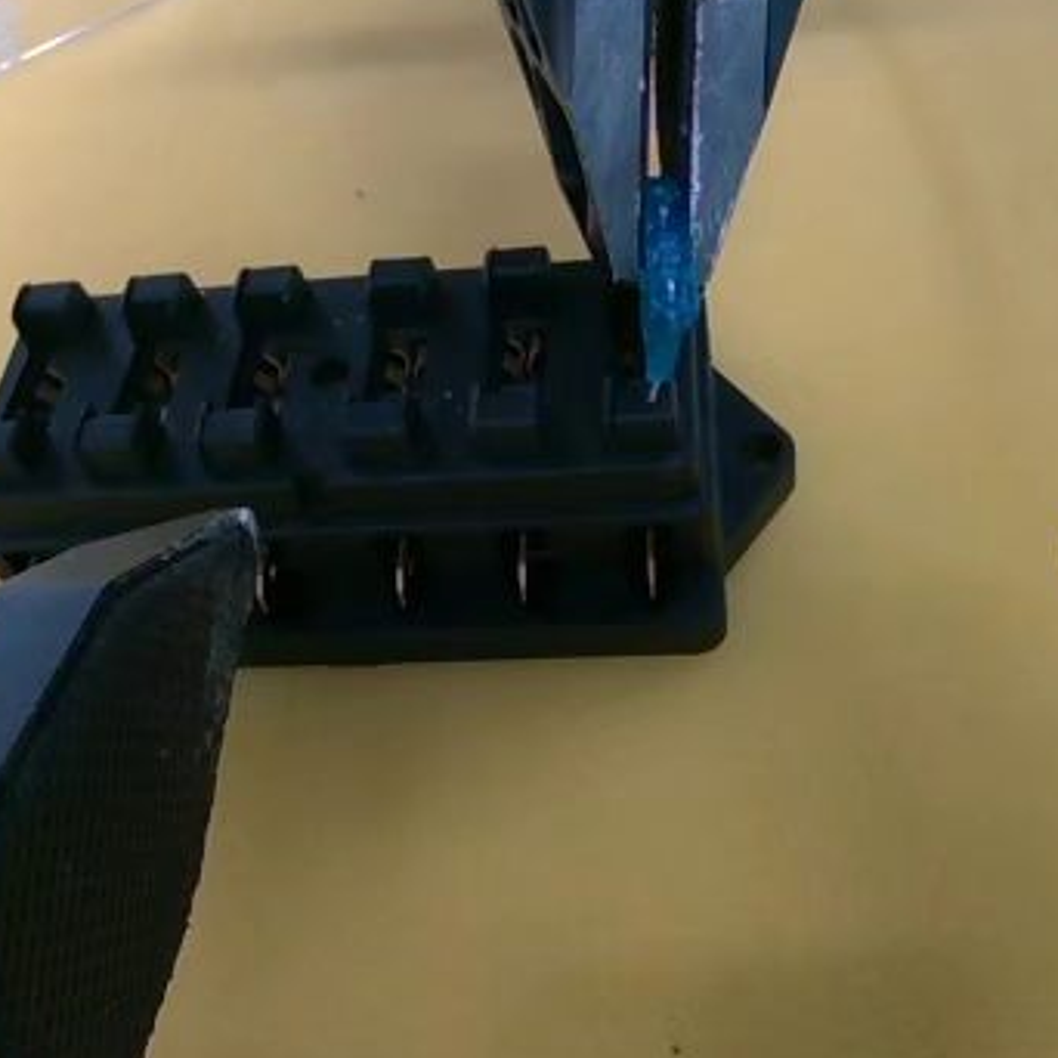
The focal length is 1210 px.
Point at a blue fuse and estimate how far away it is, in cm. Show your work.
Location: (669, 283)
Edges: (671, 177), (671, 382)
Apparent size = 382 − 177 = 205 px
Physical size ≈ 2.2 cm
Distance from the camera = focal length × physical size ÷ apparent size = 1210 × 2.2 ÷ 205 = 13.0 cm
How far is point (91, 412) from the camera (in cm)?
14.9
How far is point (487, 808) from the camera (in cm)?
13.5
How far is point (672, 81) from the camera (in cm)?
13.4
